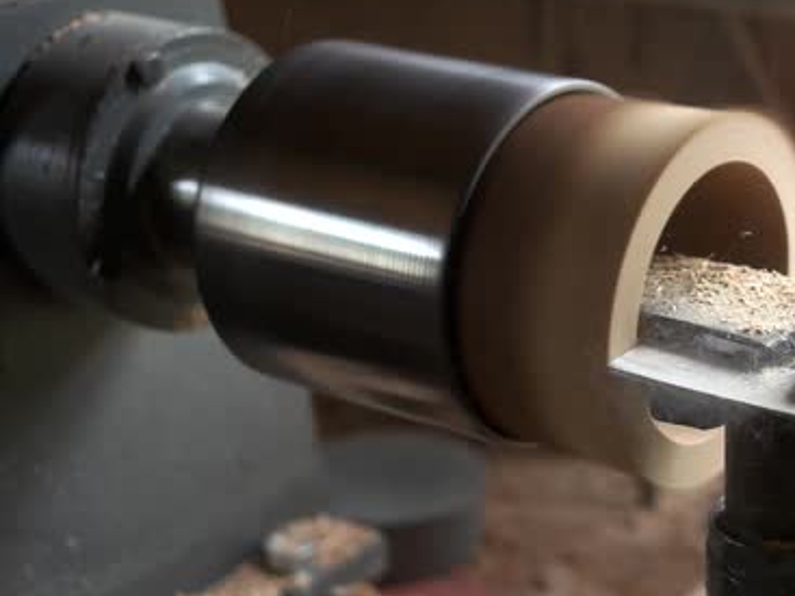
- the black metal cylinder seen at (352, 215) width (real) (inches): 6.3
